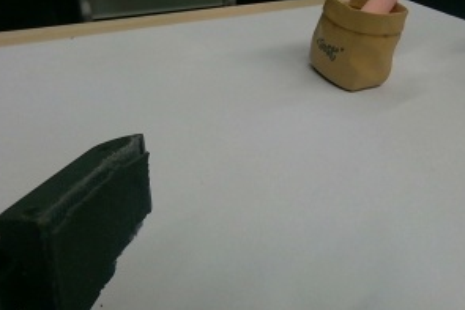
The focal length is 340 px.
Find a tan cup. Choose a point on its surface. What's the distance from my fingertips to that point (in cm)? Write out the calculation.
Where the fingertips would meet: pixel (316, 143), depth ≈ 11.2 cm
Tan cup: pixel (355, 35), depth ≈ 29.6 cm
Forward = object depth − fingertip depth = 29.6 − 11.2 = 18.4 cm
Right of the fingertips ≈ 5.2 cm
Down from the fingertips ≈ -8.3 cm
Straight-line distance = √(forward² + right² + down²) = √(18.4² + 5.2² + (-8.3)²) = 20.8 cm
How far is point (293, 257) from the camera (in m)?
0.17
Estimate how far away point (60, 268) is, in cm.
5.6
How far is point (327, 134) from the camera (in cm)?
26.4
